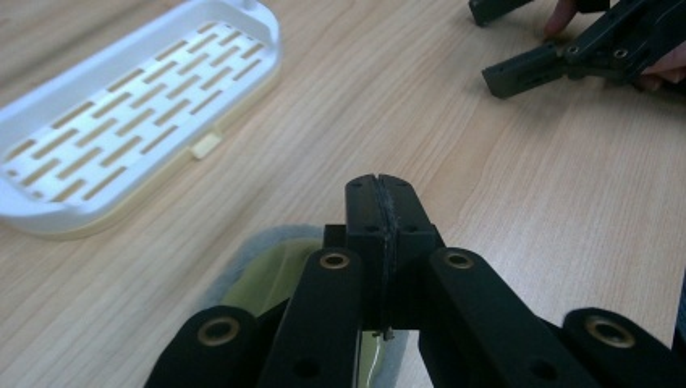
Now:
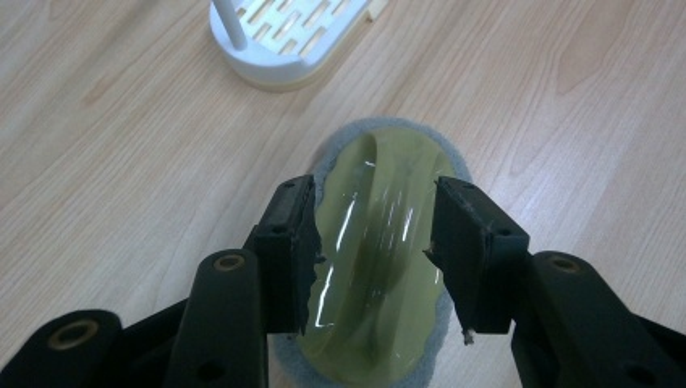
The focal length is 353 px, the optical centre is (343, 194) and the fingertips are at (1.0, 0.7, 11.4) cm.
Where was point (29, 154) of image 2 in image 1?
out of view
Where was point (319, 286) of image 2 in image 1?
out of view
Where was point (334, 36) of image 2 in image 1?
[130, 179]
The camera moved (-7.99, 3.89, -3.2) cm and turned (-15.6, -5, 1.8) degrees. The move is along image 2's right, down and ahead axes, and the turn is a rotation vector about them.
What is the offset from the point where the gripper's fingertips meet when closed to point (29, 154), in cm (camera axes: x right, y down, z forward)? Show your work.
In image 1: out of view, so can't triangulate
Estimated depth ≈ 19.8 cm
Right of the camera ≈ -17.8 cm
Down from the camera ≈ -2.3 cm
Offset = (right, down, depth) - fingertips = (-17.8, -2.3, 19.8) - (1.0, 0.7, 11.4) = (-18.8, -3.0, 8.4) cm
Would closing now pinch that exact spot? no
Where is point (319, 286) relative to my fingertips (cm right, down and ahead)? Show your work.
In image 1: out of view, so can't triangulate
Estimated depth ≈ 14.5 cm
Right of the camera = (x - centre x) · depth / focal length = (319 - 343) · 14.5 / 353 = -1.0 cm
Down from the camera = (y - centre y) · depth / focal length = (286 - 194) · 14.5 / 353 = 3.8 cm
Offset = (right, down, depth) - fingertips = (-1.0, 3.8, 14.5) - (1.0, 0.7, 11.4) = (-2.0, 3.1, 3.1) cm
Would closing now pinch that exact spot? no
